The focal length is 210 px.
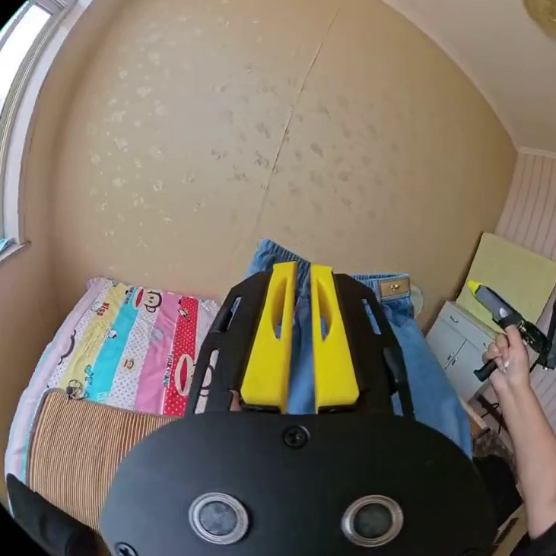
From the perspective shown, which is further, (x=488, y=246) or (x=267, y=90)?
(x=488, y=246)

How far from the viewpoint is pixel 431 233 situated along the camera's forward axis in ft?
5.288

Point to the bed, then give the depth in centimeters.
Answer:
[132,346], 73.6 centimeters

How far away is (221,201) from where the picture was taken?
127.7 cm

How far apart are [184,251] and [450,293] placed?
2.535 m

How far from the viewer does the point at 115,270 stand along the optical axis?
105.2 cm

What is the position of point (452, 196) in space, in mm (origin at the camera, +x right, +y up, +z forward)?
(1577, 745, 1452)

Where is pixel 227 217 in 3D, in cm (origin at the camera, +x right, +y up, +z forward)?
(-33.2, 38.3, 133.4)

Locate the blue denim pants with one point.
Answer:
[414,361]

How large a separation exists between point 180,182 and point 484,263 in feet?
8.543

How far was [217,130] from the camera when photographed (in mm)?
1059

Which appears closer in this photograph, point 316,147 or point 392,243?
point 316,147

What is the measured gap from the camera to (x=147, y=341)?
2.570 feet

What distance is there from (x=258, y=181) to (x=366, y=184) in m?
0.760

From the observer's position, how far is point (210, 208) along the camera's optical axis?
1288 mm

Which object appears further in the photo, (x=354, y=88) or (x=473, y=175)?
(x=473, y=175)

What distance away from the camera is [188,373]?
739 mm

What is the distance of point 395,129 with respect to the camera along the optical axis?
1153 mm

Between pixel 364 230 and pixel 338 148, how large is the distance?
644mm
